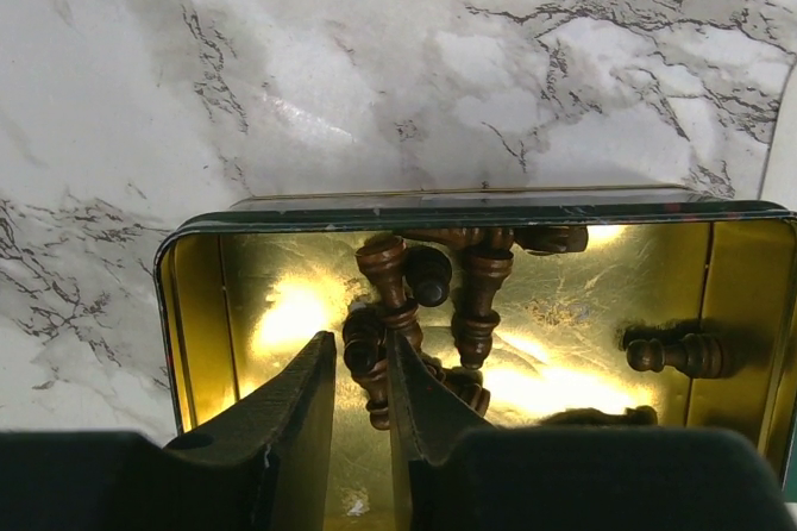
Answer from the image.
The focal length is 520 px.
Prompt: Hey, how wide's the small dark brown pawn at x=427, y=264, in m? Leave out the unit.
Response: 0.014

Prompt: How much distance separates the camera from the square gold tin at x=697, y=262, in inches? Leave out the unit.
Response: 7.0

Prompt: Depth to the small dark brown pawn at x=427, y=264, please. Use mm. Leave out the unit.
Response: 167

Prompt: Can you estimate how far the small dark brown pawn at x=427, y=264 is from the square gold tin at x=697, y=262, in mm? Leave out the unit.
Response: 95

